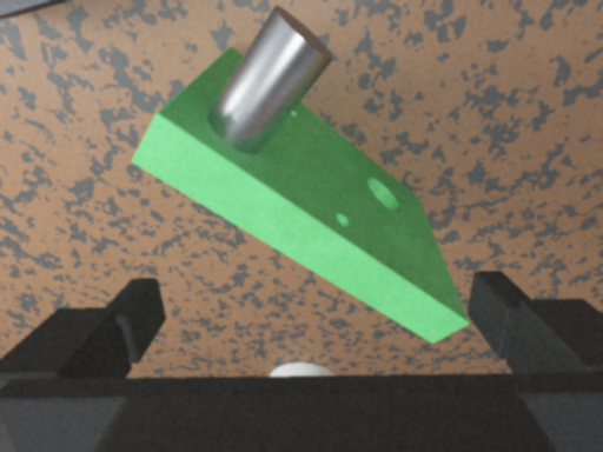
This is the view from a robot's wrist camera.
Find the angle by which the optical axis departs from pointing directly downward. 38°
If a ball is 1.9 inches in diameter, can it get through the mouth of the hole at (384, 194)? No
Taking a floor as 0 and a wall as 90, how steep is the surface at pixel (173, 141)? 0°
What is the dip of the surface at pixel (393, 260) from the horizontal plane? 90°
